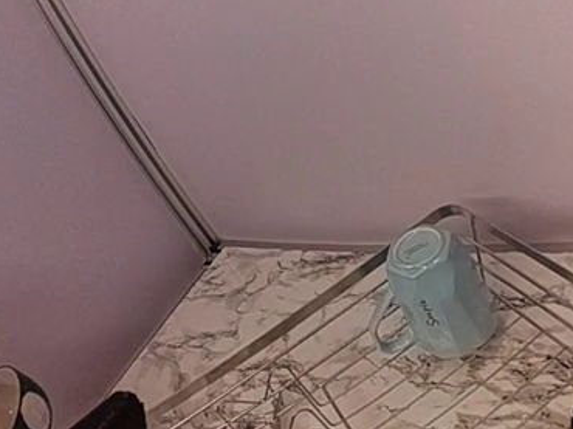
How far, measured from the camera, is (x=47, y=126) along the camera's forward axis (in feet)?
2.504

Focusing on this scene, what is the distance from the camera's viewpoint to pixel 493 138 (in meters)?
0.506

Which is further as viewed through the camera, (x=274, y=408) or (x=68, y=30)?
(x=68, y=30)

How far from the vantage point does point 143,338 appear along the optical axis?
882 millimetres

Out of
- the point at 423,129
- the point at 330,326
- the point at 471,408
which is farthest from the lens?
the point at 330,326

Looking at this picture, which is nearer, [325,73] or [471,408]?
[471,408]

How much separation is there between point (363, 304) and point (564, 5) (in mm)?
404

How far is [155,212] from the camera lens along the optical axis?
2.987ft

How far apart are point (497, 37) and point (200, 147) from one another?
19.40 inches

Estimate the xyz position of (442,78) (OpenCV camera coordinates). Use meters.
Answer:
(0.151, -0.132, 0.491)

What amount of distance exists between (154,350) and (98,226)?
216mm

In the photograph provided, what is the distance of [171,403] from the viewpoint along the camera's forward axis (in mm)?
653

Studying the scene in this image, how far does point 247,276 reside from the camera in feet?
2.642

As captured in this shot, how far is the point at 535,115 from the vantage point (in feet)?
1.508

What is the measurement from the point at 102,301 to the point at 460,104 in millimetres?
626

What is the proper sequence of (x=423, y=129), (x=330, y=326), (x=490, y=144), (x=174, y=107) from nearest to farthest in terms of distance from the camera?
(x=490, y=144) < (x=423, y=129) < (x=330, y=326) < (x=174, y=107)

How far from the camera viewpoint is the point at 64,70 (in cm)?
78.1

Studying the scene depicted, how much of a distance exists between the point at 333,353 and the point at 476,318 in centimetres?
19.5

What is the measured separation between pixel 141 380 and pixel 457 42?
60.4 centimetres

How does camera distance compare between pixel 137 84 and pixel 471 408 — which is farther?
pixel 137 84

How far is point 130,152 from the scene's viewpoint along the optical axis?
87.5 cm

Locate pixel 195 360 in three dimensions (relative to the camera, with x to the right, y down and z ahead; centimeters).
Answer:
(-12.5, 19.9, 70.8)

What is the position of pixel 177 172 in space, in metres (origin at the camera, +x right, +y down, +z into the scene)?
(-0.184, -0.068, 0.887)
